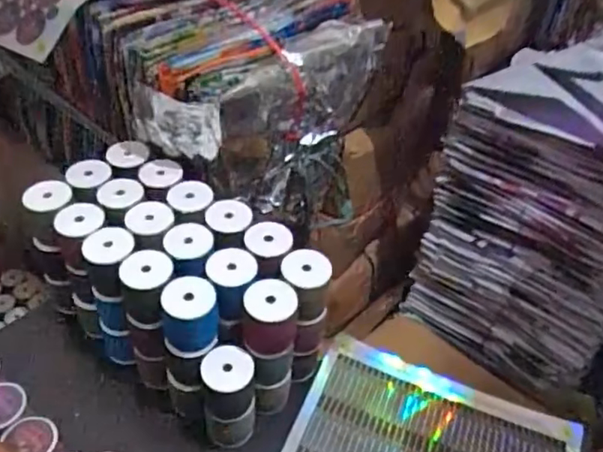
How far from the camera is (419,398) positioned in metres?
0.719

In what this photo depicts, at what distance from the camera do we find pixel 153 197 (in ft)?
2.288

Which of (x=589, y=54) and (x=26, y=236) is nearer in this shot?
(x=589, y=54)

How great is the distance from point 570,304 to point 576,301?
12 millimetres

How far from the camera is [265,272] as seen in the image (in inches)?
24.48

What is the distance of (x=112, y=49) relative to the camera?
704mm

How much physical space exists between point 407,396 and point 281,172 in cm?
36.5

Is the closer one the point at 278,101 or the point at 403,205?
the point at 278,101

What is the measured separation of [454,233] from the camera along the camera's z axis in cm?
109.5

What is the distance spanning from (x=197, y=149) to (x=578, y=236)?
0.653m

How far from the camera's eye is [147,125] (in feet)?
2.423

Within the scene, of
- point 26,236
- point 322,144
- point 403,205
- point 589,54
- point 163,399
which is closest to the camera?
point 163,399

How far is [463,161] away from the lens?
103.8 centimetres

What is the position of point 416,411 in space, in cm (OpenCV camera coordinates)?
(14.4, 23.1, 70.3)

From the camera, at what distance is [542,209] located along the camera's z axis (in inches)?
38.29

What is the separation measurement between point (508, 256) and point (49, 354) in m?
0.794

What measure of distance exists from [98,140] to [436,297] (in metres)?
0.744

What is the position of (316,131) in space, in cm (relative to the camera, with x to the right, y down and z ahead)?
(2.2, -14.2, 84.6)

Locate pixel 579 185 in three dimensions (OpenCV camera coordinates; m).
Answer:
(0.449, -0.065, 0.911)

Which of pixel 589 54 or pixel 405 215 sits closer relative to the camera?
pixel 589 54

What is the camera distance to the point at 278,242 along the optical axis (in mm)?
652

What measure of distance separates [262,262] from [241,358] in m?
0.107

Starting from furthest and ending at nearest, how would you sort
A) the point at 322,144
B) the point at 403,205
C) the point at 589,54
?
the point at 403,205 → the point at 589,54 → the point at 322,144
